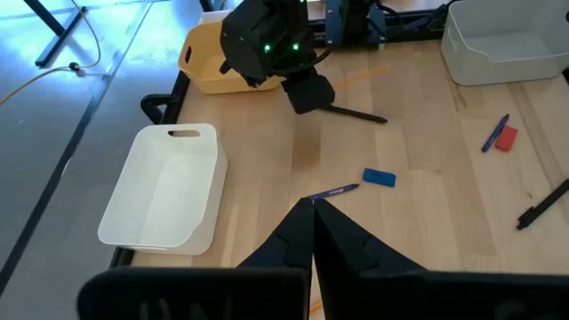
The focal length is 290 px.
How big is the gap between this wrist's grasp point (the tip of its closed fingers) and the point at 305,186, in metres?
0.359

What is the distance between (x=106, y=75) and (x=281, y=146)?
2095mm

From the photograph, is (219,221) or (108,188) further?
(108,188)

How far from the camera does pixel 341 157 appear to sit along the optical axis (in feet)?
1.587

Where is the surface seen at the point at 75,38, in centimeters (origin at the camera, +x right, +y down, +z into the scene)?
(-176.2, -103.2, 236.6)

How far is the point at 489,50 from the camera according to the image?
550 mm

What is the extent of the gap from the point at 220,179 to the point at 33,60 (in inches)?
109.35

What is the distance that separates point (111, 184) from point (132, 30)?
1.446 m

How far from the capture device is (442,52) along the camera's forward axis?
1.855 ft

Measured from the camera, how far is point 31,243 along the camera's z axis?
143.0 cm

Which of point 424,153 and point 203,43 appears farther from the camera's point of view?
point 203,43

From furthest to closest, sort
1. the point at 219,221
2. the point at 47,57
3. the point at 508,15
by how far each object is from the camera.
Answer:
the point at 47,57 > the point at 508,15 > the point at 219,221

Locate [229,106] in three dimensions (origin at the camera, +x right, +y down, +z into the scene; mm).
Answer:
(-116, -114, 582)

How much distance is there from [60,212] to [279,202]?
1.580 meters

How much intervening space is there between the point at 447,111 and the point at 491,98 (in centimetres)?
8.2

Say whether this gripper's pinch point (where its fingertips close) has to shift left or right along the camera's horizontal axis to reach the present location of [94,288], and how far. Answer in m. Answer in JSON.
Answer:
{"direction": "left", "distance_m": 0.034}

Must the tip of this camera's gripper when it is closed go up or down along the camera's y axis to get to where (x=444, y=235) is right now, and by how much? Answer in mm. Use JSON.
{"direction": "down", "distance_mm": 81}

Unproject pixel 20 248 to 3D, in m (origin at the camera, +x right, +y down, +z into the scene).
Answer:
(-1.334, 0.428, 1.424)

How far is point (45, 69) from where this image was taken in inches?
86.58

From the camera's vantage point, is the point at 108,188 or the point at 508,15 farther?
the point at 108,188

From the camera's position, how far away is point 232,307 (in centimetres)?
3.6

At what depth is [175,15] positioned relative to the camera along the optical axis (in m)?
2.332

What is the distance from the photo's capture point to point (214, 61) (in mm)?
640

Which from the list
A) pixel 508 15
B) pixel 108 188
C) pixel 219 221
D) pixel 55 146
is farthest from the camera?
pixel 55 146

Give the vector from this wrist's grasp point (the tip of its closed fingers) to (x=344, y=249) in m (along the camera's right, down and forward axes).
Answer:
(0.003, 0.001, -0.042)

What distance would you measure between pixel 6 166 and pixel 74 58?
0.978 metres

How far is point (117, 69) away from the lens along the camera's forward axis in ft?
6.773
